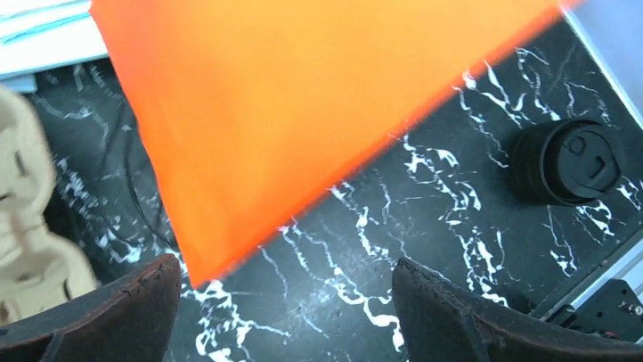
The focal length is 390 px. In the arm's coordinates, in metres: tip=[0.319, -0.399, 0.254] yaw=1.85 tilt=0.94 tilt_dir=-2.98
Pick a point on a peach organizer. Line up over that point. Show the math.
Peach organizer: pixel (3, 271)
Spot straight below the gripper: (251, 247)
Gap right in the picture ~ -0.180 m
Gap up in the picture ~ -0.014 m
Picture right, in the arm's axes = (cos(yaw), sin(yaw)) = (cos(1.85), sin(1.85)) = (-0.276, 0.961)
Picture up, in the arm's axes = (-sin(yaw), cos(yaw)) = (-0.961, -0.276)
Move = gap right * picture right + gap up * picture up = -0.180 * (-0.276, 0.961) + (-0.014) * (-0.961, -0.276) = (0.063, -0.169) m
Target = tip + move = (0.319, -0.399) + (0.063, -0.169) = (0.382, -0.568) m
Distance to move = sqrt(0.063**2 + (-0.169)**2) = 0.180 m
Lined up before the move (within 0.02 m)? 0.180 >= 0.02, so no
